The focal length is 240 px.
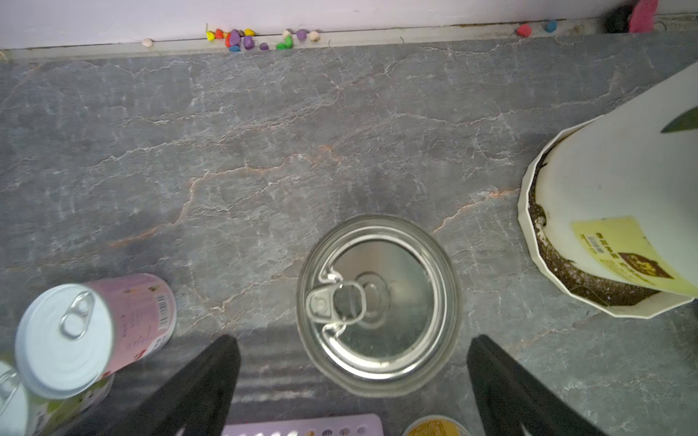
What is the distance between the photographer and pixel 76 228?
25.2cm

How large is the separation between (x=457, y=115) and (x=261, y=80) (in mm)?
206

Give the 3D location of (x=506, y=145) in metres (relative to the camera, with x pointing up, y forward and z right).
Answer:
(0.062, 0.243, 0.155)

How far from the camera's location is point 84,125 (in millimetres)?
263

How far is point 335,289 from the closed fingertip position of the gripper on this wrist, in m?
0.038

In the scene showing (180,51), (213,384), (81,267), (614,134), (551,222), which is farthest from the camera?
(180,51)

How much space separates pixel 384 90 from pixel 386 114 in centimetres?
2.5

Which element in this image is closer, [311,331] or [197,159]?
[311,331]

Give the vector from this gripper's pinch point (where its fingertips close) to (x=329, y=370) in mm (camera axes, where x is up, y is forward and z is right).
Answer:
(-24, 29, -11)

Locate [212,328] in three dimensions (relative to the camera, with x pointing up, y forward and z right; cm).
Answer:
(-10.5, 23.6, -13.3)

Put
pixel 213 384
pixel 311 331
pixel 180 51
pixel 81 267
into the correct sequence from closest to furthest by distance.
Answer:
pixel 213 384, pixel 311 331, pixel 81 267, pixel 180 51

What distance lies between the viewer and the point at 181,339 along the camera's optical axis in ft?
0.775

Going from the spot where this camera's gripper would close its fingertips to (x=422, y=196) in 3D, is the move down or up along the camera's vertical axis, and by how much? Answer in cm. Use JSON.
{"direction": "up", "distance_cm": 6.6}

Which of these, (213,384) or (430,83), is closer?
(213,384)

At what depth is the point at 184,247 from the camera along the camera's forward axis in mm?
245

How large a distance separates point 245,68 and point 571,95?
33.6 cm

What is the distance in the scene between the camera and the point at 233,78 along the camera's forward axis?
10.27 inches

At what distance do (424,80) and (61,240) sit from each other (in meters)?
0.404

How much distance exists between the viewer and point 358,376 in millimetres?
124

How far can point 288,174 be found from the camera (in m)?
0.249

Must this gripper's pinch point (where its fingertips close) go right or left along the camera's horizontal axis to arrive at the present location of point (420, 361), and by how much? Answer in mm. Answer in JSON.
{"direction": "right", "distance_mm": 35}

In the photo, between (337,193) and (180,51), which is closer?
(337,193)

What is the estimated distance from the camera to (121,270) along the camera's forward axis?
0.245 m

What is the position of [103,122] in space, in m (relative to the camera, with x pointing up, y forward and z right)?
(0.090, 0.263, -0.266)

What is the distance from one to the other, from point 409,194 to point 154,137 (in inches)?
10.70

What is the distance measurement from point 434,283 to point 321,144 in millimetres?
174

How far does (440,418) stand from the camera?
21.9 cm
